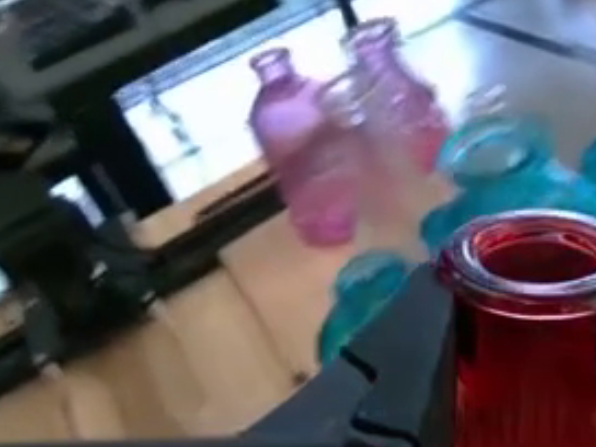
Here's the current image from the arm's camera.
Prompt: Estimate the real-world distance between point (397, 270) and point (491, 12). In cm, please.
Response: Around 331.4 centimeters

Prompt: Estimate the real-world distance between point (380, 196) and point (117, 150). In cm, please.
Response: Around 73.0 centimeters

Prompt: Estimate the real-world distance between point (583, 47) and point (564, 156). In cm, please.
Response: Around 78.6 centimeters

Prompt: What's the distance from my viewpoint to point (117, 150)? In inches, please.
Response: Around 44.9 inches

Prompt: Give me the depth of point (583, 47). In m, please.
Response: Around 2.663 meters

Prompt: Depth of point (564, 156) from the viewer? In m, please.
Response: Around 2.135 meters

